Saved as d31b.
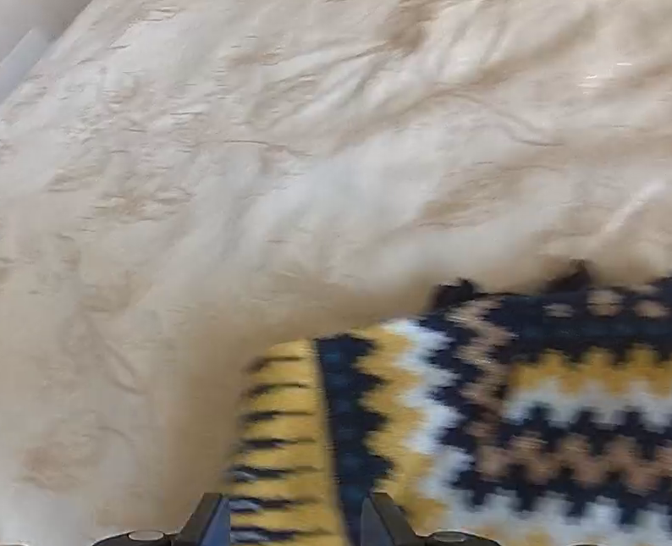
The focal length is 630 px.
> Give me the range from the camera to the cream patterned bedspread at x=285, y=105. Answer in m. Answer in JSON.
{"result_m": 0.432}
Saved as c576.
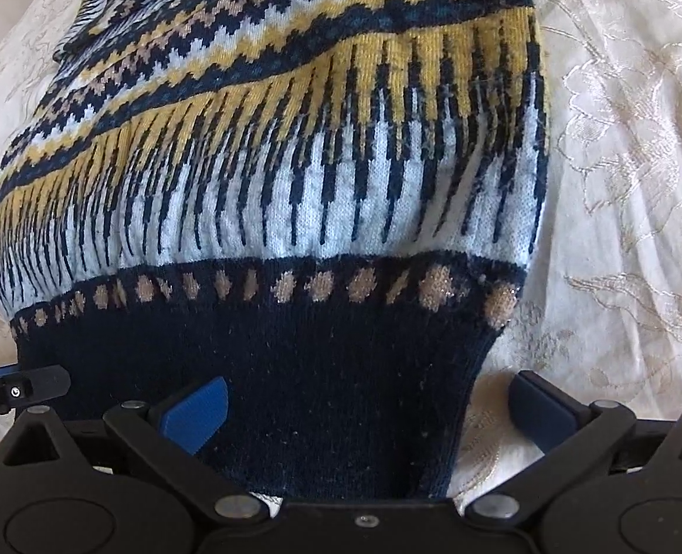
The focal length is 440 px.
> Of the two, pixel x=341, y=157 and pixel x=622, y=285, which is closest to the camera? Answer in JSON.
{"result": "pixel x=622, y=285"}
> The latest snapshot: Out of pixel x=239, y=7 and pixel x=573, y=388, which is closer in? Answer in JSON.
{"result": "pixel x=573, y=388"}
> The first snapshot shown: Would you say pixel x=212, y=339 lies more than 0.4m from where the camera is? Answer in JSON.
{"result": false}
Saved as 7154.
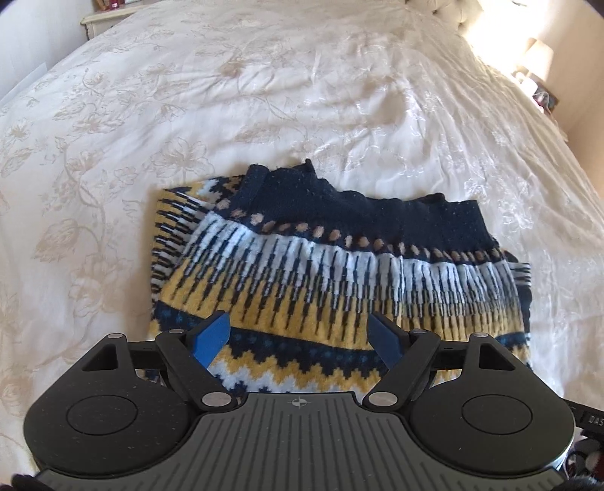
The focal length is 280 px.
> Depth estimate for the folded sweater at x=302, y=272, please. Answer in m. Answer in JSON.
{"result_m": 0.233}
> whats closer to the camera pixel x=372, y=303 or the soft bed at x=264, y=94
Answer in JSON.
{"result": "pixel x=372, y=303"}
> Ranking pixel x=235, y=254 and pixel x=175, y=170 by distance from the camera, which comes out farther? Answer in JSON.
{"result": "pixel x=175, y=170"}
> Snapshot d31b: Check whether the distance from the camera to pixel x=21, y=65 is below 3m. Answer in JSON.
{"result": true}
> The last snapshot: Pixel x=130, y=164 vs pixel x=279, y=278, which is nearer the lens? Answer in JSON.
{"result": "pixel x=279, y=278"}
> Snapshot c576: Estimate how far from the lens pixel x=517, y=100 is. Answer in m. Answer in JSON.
{"result_m": 0.114}
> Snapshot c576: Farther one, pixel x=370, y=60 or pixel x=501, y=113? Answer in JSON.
{"result": "pixel x=370, y=60"}
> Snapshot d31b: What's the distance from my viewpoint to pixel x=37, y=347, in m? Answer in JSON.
{"result_m": 0.365}
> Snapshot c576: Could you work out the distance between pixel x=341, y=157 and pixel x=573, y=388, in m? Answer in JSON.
{"result_m": 0.104}
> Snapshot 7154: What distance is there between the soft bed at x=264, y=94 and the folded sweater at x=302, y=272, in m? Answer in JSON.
{"result_m": 0.283}
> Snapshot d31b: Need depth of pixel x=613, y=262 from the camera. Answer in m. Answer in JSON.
{"result_m": 0.278}
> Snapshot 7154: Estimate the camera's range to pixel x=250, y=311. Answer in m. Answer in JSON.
{"result_m": 0.211}
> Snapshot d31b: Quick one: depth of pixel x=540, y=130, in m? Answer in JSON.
{"result_m": 0.343}
